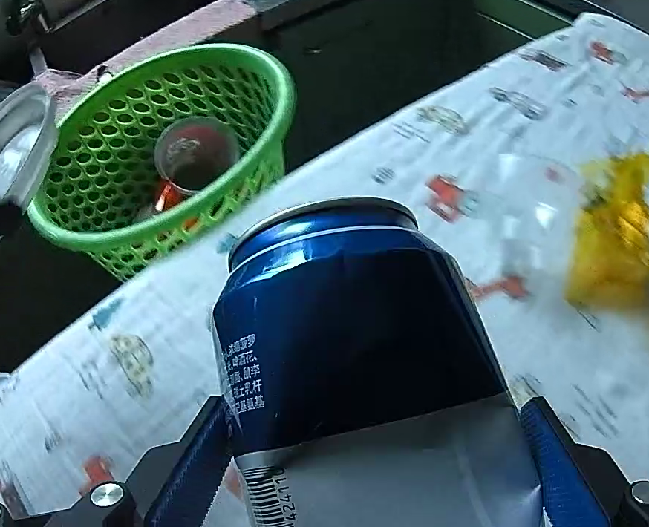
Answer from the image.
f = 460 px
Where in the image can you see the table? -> (524, 129)
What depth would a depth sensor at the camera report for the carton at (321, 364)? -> Not found
